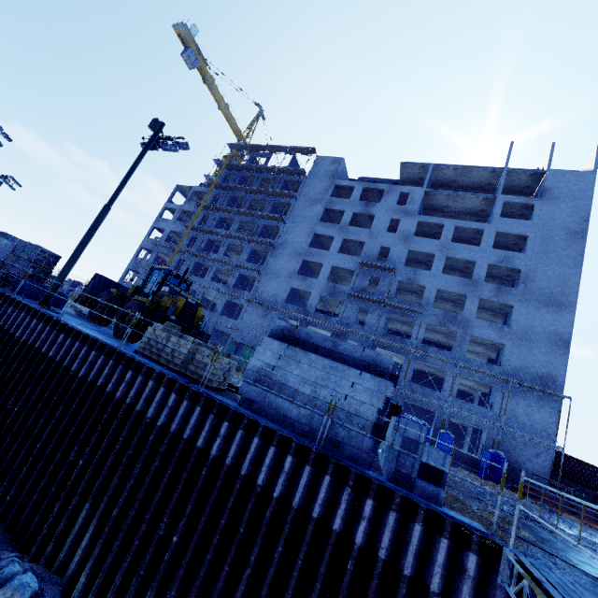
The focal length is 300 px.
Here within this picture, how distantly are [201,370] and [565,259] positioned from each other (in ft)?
115

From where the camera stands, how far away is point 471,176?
3700 centimetres

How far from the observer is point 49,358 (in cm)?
1114

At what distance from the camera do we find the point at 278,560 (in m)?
6.57

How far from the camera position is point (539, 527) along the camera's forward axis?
1016 cm

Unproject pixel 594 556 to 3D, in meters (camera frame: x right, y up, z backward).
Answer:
(3.32, -2.89, -3.36)

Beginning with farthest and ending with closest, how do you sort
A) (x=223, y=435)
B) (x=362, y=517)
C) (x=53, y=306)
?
1. (x=53, y=306)
2. (x=223, y=435)
3. (x=362, y=517)

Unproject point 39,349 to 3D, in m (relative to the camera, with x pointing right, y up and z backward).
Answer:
(-10.05, -1.97, -11.59)

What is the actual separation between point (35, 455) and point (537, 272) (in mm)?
38076

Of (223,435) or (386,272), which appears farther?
(386,272)

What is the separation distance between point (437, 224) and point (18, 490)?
3906 cm

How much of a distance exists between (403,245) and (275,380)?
30.0 meters

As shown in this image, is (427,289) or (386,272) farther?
(386,272)

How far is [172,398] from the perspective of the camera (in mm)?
8891

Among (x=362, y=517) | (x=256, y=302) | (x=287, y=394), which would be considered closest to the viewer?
(x=362, y=517)

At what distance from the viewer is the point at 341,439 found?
25.3ft

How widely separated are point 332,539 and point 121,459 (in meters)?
6.40

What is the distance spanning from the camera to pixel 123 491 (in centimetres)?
836

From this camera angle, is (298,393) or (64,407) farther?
(64,407)

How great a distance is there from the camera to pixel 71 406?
10.1 metres

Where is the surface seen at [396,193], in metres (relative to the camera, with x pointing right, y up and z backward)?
(12.25, 13.18, -37.50)

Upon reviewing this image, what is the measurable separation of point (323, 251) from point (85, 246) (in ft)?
88.0

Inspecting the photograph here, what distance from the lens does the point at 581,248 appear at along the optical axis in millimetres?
28797
